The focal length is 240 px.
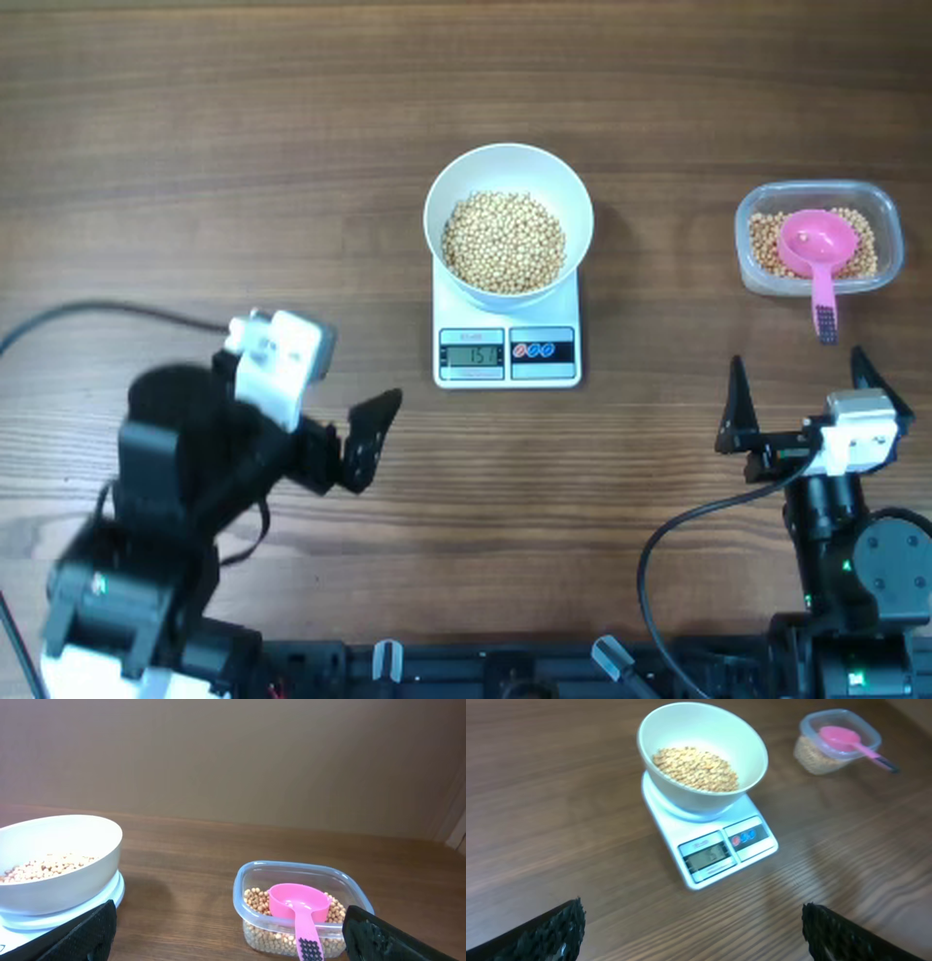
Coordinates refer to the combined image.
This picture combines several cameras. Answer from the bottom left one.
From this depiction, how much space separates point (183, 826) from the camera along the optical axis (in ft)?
1.963

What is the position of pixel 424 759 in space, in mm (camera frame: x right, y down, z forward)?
(455, -164, 548)

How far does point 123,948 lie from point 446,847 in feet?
2.502

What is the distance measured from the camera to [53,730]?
0.562 metres

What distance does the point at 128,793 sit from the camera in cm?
62.0

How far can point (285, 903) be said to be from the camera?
31.7 centimetres

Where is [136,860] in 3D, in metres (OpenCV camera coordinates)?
(-0.177, 0.059, 0.445)

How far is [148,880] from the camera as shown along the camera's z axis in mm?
397

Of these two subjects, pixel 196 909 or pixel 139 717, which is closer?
pixel 196 909

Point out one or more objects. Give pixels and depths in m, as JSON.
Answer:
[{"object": "bowl", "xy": [66, 890], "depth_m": 0.249}, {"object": "container", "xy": [251, 918], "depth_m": 0.249}]

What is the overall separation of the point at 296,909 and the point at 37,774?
71.6 centimetres

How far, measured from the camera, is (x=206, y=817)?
2.101ft

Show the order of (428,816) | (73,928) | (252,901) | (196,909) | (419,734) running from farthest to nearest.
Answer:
(428,816) → (419,734) → (196,909) → (252,901) → (73,928)

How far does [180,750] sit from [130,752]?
12.4 centimetres

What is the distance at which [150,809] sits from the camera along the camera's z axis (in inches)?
25.08

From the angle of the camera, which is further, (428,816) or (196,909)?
(428,816)

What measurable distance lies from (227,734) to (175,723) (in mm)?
123

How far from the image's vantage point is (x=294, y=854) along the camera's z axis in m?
0.510
